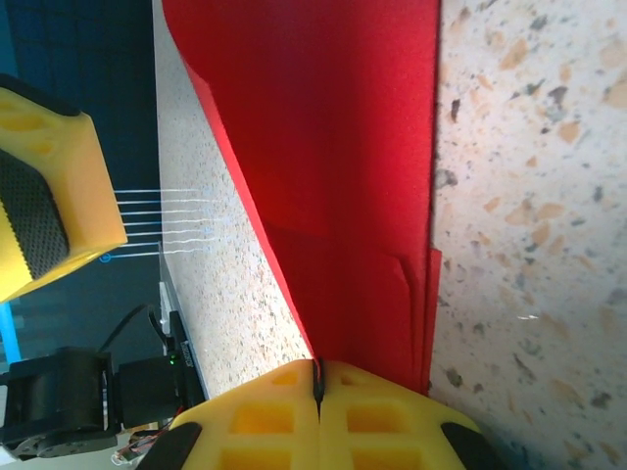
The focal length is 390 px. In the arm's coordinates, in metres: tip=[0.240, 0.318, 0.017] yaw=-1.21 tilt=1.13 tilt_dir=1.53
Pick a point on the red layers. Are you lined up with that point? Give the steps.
Red layers: pixel (333, 147)
Going straight down, the gripper lands at: (364, 370)
Gap right in the image ≈ 0.004 m
Gap up in the image ≈ 0.055 m
Image right, in the arm's axes = (cos(yaw), sin(yaw)) = (cos(-1.21), sin(-1.21)) = (0.353, -0.936)
Image up, in the arm's axes = (-sin(yaw), cos(yaw)) = (0.936, 0.353)
Move = gap right * image right + gap up * image up = 0.004 * (0.353, -0.936) + 0.055 * (0.936, 0.353) = (0.053, 0.016) m
Target = tip + move = (0.240, 0.318) + (0.053, 0.016) = (0.293, 0.334) m
Distance to move = sqrt(0.053^2 + 0.016^2) = 0.055 m
Lined up (within 0.02 m)? 0.055 >= 0.02, so no
